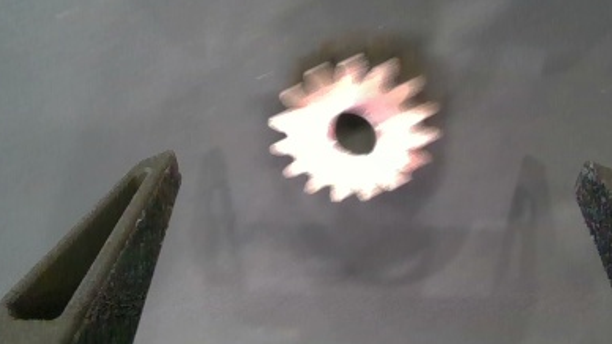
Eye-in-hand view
The spot at pixel column 541, row 161 is at a depth of 16.1cm.
The 3D distance between the spot at pixel column 445, row 153 and the spot at pixel column 557, row 3 comes to 5.3cm.
The camera sees the spot at pixel column 338, row 59 at a depth of 14.8cm.
From where the picture was taken, the spot at pixel column 557, row 3 is about 13.4cm away.
Between the spot at pixel column 445, row 153 and the spot at pixel column 18, row 341, the lens is nearest to the spot at pixel column 18, row 341.
The distance from the camera to the spot at pixel column 265, row 210 comes out to 18.1cm.
The spot at pixel column 541, row 161 and the spot at pixel column 265, row 210 sit about 9.4cm from each other.
